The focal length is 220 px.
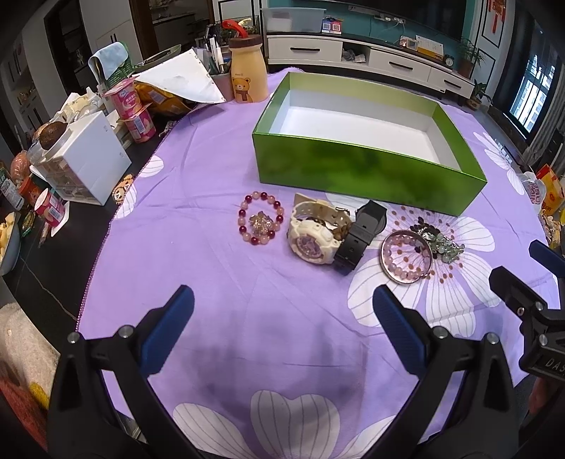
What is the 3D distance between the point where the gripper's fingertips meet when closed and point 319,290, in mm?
73

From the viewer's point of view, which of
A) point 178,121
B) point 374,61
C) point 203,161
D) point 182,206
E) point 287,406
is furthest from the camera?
point 374,61

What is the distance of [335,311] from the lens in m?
0.179

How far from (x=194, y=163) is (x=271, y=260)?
18.6 centimetres

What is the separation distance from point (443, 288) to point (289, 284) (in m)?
0.170

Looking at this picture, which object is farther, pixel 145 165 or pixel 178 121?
pixel 178 121

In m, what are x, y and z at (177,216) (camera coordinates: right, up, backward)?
(-0.125, 0.009, -0.237)

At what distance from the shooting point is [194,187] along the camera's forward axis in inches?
10.27

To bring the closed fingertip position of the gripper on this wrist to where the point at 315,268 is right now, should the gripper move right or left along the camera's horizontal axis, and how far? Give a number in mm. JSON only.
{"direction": "right", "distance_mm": 32}

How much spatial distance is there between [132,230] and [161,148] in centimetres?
16.3

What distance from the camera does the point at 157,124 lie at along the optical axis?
369 millimetres

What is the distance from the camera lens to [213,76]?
1.122 ft

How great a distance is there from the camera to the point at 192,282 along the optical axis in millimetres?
196

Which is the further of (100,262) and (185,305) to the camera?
(100,262)

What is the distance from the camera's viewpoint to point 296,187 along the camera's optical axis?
0.837 feet

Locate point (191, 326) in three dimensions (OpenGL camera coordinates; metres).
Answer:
(-0.085, -0.095, -0.173)

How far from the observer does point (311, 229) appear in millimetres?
179

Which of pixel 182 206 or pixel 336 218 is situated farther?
pixel 182 206

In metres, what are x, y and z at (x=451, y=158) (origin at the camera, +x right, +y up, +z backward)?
(0.257, 0.099, -0.244)

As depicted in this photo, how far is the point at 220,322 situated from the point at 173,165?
9.20 inches

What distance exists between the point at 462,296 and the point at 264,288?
22.2cm

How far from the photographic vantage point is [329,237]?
0.580 ft

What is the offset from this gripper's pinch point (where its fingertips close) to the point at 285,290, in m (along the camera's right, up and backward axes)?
(0.003, -0.026, -0.061)

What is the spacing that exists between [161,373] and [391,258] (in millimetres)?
256

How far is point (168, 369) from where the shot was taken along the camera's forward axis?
148mm

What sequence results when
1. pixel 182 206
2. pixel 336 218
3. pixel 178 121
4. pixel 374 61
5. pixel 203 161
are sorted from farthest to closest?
pixel 374 61, pixel 178 121, pixel 203 161, pixel 182 206, pixel 336 218

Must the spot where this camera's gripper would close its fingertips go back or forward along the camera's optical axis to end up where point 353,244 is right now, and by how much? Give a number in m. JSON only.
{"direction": "forward", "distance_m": 0.037}
